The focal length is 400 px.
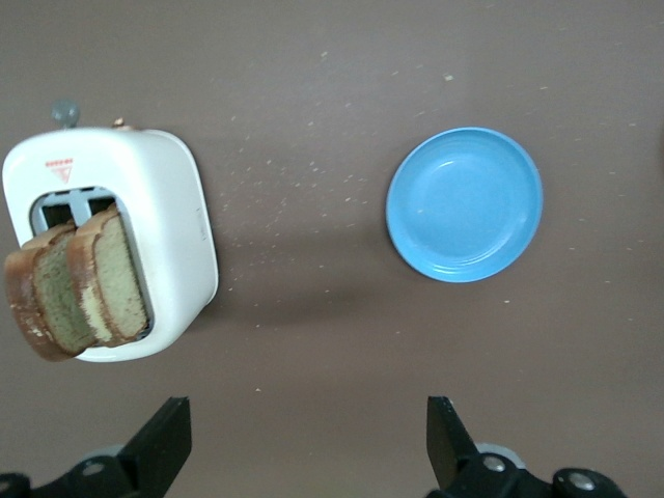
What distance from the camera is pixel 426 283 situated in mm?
556

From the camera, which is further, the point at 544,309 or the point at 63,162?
the point at 544,309

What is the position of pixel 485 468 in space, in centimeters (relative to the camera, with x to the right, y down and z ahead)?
(3.8, 5.5, 10.2)

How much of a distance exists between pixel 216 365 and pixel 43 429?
0.909ft

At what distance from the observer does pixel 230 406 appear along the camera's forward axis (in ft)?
1.93

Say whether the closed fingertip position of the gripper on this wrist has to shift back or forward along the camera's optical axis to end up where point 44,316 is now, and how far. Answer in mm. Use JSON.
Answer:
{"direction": "forward", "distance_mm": 147}

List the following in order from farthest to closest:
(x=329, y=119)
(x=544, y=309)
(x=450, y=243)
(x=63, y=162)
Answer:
(x=544, y=309) > (x=450, y=243) > (x=329, y=119) > (x=63, y=162)

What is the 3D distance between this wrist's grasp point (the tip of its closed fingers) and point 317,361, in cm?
42.3

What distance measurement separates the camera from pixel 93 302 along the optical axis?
0.993ft

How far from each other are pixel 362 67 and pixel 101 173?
316 mm

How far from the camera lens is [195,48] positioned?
1.553ft

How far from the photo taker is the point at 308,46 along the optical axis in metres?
0.48

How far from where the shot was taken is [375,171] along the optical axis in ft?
1.70

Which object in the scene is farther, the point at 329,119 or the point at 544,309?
the point at 544,309

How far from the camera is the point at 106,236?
331 millimetres

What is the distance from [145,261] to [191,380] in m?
0.27

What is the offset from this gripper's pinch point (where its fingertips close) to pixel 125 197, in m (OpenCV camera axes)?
(-0.176, -0.112, 0.190)

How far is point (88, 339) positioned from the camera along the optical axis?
1.186 feet

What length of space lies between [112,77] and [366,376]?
51.1cm

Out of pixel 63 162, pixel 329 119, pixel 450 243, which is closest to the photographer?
pixel 63 162

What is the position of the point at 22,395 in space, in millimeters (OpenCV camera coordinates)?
(-449, 204, 572)

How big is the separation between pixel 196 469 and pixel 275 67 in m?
0.59

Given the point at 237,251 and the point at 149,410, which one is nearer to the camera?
the point at 237,251

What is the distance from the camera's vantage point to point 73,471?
103mm

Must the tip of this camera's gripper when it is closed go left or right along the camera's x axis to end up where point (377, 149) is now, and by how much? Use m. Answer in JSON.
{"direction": "right", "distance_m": 0.063}

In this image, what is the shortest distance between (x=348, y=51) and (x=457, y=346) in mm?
422

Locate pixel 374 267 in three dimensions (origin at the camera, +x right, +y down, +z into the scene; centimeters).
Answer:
(5.2, 1.9, 54.7)
